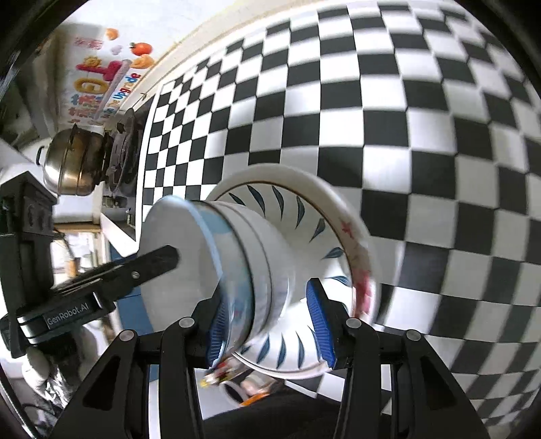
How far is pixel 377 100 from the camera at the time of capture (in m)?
0.139

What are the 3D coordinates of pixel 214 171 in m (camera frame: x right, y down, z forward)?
(-0.072, -0.077, 0.258)

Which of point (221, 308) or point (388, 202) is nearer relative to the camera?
point (221, 308)

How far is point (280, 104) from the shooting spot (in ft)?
0.646

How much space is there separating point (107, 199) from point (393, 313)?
2.546 feet

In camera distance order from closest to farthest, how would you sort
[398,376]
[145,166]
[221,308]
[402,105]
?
[398,376]
[221,308]
[402,105]
[145,166]

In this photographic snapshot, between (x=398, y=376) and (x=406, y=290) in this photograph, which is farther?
(x=406, y=290)

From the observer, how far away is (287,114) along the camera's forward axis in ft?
0.634

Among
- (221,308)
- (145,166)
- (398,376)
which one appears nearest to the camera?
(398,376)

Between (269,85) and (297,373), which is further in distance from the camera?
(269,85)

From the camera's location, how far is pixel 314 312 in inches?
3.81

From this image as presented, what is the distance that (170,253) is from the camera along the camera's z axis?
5.27 inches

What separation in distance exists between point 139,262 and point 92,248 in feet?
3.691

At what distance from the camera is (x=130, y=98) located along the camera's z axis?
1.558 ft

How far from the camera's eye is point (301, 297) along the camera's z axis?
171mm

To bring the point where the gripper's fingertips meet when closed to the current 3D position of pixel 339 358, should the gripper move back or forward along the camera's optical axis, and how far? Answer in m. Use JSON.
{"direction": "back", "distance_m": 0.069}

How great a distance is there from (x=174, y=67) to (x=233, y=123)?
341mm

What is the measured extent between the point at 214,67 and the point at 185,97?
8.6cm

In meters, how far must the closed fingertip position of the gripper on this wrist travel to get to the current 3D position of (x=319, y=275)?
0.047

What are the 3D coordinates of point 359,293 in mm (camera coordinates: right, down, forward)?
(57, 40, 121)

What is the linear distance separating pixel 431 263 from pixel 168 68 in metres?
0.616

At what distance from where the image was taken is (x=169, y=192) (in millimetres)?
331

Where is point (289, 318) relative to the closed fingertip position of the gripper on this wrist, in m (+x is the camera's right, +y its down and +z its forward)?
(0.017, 0.043, 0.047)

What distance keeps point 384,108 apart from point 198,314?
0.201 m

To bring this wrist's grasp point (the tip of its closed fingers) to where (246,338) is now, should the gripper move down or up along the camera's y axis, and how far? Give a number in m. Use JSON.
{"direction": "down", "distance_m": 0.026}

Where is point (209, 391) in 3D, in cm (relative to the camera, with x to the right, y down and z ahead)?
(-45.6, 121.5, 117.8)

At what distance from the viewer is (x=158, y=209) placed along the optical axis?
122mm
